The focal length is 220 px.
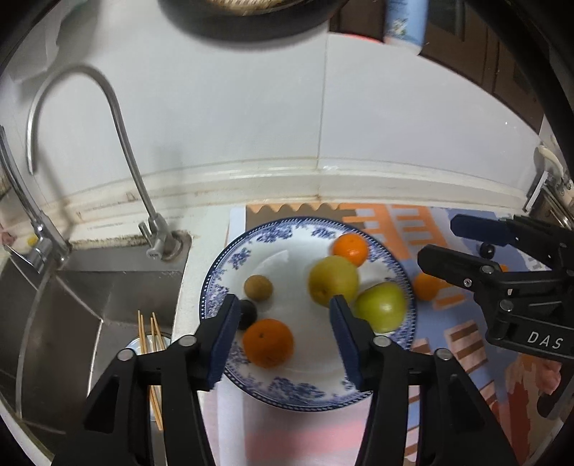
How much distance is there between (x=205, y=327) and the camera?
87mm

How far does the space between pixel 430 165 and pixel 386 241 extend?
18.6 centimetres

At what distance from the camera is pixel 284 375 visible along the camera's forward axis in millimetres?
158

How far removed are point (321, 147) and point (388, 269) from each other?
187 millimetres

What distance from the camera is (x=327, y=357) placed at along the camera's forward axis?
0.568 ft

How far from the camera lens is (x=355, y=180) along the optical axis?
12.40 inches

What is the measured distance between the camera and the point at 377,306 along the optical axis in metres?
0.164

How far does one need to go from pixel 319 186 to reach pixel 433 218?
0.653 ft

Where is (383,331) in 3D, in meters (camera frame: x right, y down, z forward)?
(0.086, 0.076, 0.167)

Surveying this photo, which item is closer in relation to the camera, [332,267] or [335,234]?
[332,267]

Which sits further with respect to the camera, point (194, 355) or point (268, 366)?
point (268, 366)

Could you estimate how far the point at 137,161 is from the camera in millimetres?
266

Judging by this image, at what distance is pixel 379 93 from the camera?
224 mm

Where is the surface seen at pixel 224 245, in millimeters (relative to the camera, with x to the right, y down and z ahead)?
(-74, 2, 269)

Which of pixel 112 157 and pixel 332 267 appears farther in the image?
pixel 112 157

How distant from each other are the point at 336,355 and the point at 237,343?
0.288 ft

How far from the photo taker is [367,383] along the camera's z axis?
0.066 metres

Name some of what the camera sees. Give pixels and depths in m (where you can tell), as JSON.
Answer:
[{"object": "yellow fruit", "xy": [333, 280], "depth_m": 0.182}, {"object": "dark plum", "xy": [248, 314], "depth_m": 0.184}, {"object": "small brown fruit", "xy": [257, 286], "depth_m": 0.202}, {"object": "blue-rimmed white plate", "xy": [287, 394], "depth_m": 0.145}, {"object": "steel sink", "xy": [72, 293]}, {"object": "green fruit", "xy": [382, 310], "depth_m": 0.162}]
